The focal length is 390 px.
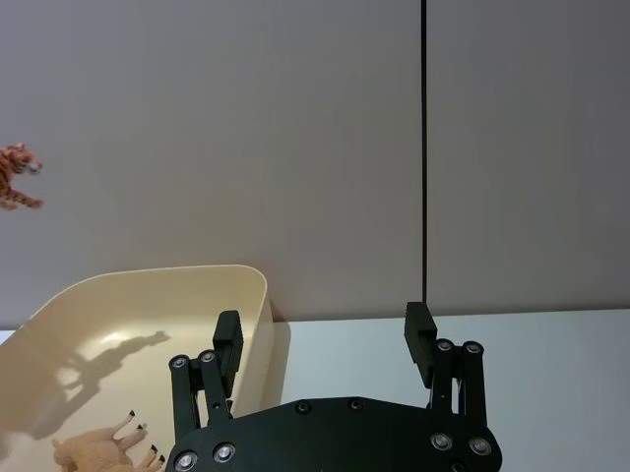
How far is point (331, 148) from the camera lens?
0.352m

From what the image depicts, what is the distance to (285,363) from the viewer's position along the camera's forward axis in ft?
1.334

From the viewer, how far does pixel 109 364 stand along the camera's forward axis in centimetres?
42.4

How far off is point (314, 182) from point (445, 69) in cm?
14.7

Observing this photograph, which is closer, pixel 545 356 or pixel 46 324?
pixel 545 356

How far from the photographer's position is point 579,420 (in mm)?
319

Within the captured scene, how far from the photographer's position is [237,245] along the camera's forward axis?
1.370 feet

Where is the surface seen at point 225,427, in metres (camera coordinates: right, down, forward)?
(-0.025, 0.055, 0.111)

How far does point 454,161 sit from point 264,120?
0.175 m

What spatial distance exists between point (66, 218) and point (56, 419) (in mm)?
202

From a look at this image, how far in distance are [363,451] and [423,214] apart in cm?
30.5

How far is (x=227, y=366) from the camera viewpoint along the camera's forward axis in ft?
0.489

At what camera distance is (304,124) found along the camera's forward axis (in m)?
0.342

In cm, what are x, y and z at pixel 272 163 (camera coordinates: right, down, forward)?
(-3.9, -6.8, 36.4)

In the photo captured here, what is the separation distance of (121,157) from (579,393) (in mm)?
472

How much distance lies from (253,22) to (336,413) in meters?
0.295

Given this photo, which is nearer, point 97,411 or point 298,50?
point 298,50

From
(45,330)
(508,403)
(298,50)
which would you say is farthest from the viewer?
(45,330)

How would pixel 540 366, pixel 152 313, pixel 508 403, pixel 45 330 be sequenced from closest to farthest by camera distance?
pixel 508 403 < pixel 540 366 < pixel 45 330 < pixel 152 313

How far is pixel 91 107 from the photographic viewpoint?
0.346 meters

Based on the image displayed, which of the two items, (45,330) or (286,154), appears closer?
(286,154)

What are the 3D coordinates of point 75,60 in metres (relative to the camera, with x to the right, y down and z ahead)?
(-0.202, -0.149, 0.325)

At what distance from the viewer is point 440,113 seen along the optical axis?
0.328m
